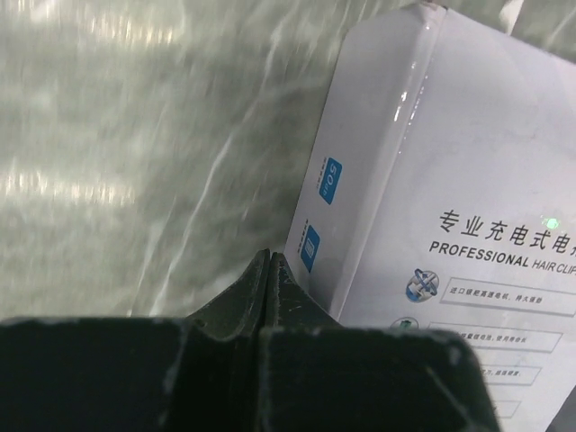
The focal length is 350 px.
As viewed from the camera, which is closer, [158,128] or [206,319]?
[206,319]

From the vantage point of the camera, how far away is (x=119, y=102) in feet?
0.448

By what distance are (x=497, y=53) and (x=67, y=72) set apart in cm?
14.5

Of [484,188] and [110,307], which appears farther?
[110,307]

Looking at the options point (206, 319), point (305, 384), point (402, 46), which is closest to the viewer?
point (305, 384)

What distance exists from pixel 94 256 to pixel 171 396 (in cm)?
14.6

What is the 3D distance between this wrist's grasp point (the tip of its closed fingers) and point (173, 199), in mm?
52

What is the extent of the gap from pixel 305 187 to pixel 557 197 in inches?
3.78

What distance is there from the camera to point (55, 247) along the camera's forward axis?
0.151 metres

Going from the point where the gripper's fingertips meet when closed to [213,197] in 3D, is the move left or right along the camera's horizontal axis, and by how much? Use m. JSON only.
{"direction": "left", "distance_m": 0.027}

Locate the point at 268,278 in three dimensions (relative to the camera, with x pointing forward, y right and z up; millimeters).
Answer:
(112, -6, -19)

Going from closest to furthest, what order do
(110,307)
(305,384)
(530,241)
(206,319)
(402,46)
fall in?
(305,384), (206,319), (402,46), (530,241), (110,307)

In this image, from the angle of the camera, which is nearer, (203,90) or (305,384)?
(305,384)

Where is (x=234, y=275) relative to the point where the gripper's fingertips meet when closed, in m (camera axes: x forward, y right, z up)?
(0.028, -0.020, -0.011)

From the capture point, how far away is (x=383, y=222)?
112 mm

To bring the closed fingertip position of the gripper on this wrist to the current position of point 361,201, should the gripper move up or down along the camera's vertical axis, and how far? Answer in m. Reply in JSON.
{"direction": "up", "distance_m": 0.023}

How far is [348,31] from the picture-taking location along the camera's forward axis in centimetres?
14.4

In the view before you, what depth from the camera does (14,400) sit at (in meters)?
0.030

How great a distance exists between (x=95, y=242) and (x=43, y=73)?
70 mm

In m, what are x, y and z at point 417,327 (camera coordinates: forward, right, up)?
(0.130, 0.048, -0.040)

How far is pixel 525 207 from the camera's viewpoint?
4.76 inches

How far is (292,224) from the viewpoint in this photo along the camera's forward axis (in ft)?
0.562

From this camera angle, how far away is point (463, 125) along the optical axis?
0.345 ft

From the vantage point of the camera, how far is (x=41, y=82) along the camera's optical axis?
128 millimetres

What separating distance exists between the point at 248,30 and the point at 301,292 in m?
0.104

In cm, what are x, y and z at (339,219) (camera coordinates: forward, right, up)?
(12.7, 1.9, 0.0)

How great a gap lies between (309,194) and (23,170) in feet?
0.380
